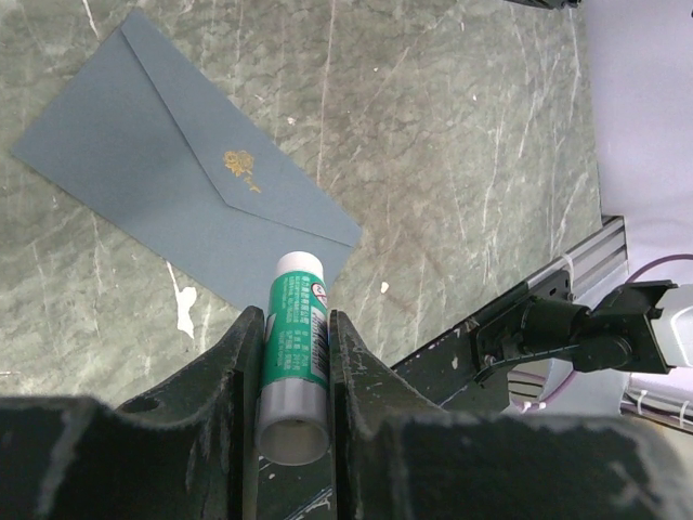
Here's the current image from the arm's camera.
How long would a straight line from the surface at (562, 306) to the surface at (142, 323) be? Reply in plain English.
=> Around 427 mm.
depth from camera for the surface at (209, 398)
Reply in plain English.
=> Roughly 78 mm.
Depth estimate for the surface at (521, 236), please. Reply in plain English.
=> 547 mm from the camera.
Please give distance of the surface at (18, 269) from the surface at (211, 261). Reply in plain English.
=> 109 mm or so.
Estimate the camera's range to the surface at (142, 323). Reply in plain English.
=> It's about 280 mm away.
